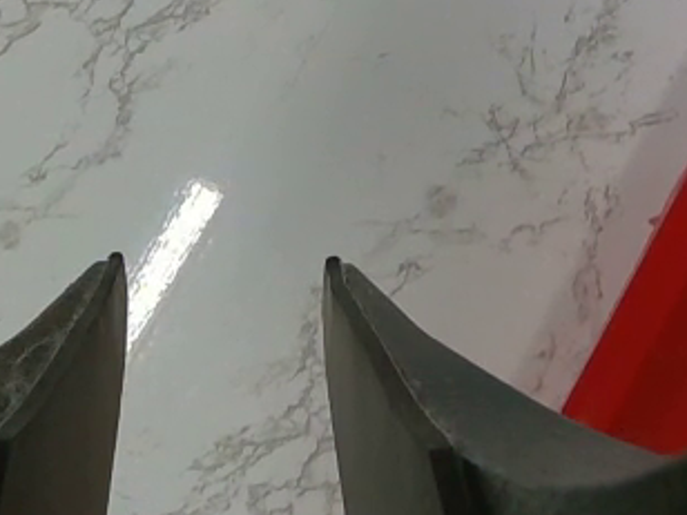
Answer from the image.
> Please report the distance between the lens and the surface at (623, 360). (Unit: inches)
The depth is 11.0 in.
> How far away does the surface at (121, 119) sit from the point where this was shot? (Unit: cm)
The surface at (121, 119) sits about 38.4 cm away.
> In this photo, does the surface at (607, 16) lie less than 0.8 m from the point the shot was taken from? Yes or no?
yes
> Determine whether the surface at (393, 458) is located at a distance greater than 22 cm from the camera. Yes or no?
no
